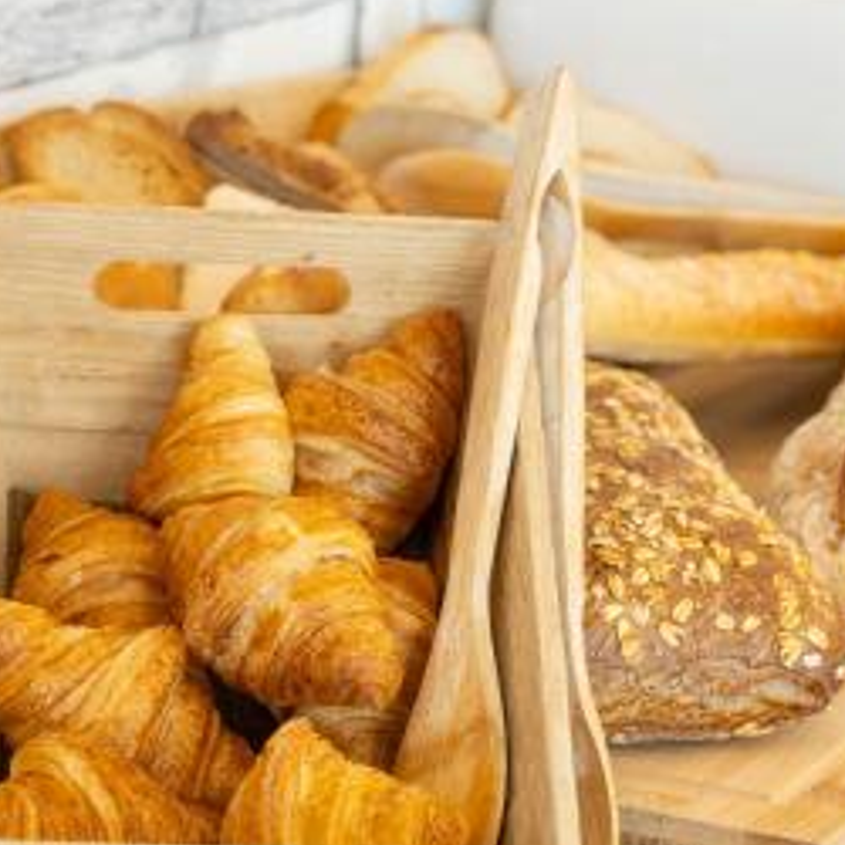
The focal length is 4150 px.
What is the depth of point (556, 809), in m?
1.515
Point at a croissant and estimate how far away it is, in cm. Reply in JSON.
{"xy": [99, 691], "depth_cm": 160.2}
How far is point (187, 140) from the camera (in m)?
2.190
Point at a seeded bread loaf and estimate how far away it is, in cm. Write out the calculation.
Pixel: (691, 583)
Edge pixels: (603, 366), (752, 735)
Size in pixels = sqrt((752 - 603)^2 + (735 - 366)^2) = 398 px
Physical size ≈ 16.7 cm
Depth = focal length * physical size / size in pixels = 4150 * 16.7 / 398 = 174.1 cm
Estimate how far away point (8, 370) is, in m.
1.748
